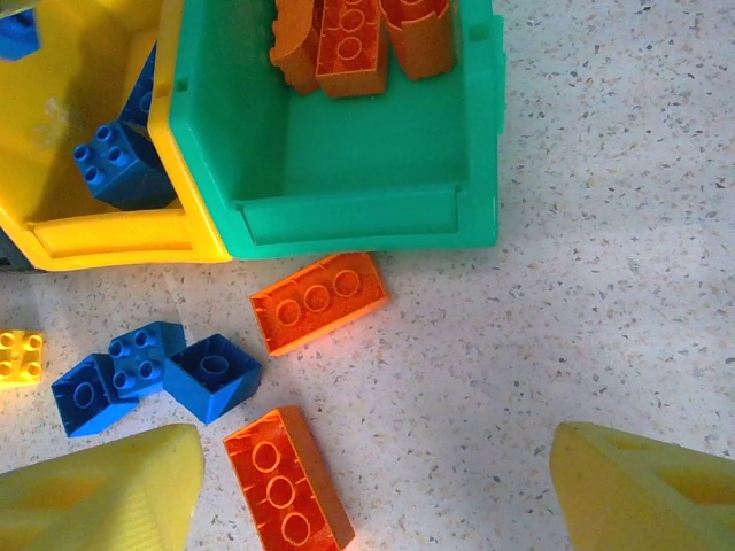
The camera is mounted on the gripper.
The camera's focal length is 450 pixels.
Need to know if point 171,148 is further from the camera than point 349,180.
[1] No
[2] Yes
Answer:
1
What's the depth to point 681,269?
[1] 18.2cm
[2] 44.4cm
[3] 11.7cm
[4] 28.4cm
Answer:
1
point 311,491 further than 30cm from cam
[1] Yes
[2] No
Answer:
2
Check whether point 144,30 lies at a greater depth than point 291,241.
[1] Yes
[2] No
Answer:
1
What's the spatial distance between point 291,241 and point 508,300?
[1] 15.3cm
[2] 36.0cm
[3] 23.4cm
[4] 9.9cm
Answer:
4
